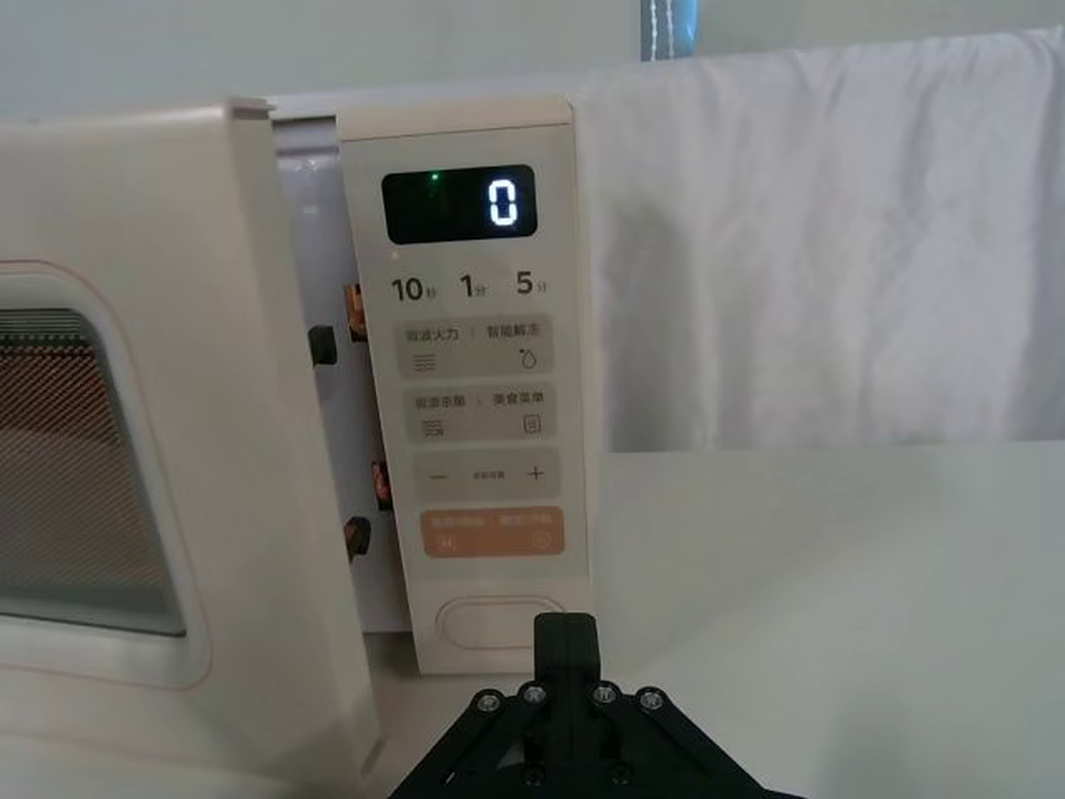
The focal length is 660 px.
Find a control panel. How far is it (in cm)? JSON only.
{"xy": [485, 383], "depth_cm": 24.8}
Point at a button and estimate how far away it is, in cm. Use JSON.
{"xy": [496, 625], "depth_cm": 28.8}
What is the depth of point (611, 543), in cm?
41.7
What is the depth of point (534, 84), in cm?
54.2
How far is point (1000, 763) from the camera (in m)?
0.258
